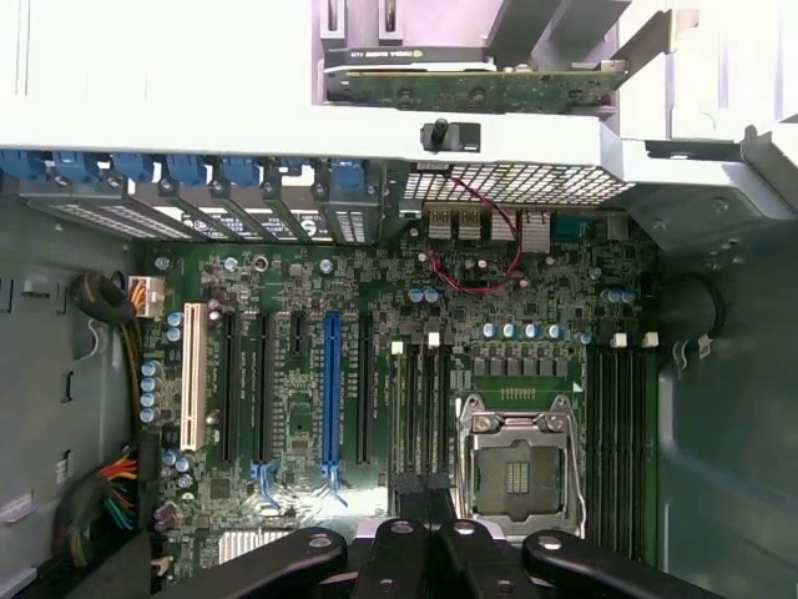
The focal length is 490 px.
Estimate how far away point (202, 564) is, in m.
0.299
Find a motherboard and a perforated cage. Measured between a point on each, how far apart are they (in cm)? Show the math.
Motherboard: pixel (319, 373), depth ≈ 30.6 cm
Perforated cage: pixel (508, 184), depth ≈ 24.1 cm
Difference across the image ≈ 14.5 cm
Depth difference = 30.6 − 24.1 = 6.5 cm
Distance = √(difference across the image² + depth difference²) = √(14.5² + 6.5²) = 15.9 cm
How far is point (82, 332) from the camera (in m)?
0.251
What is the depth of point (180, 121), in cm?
15.6
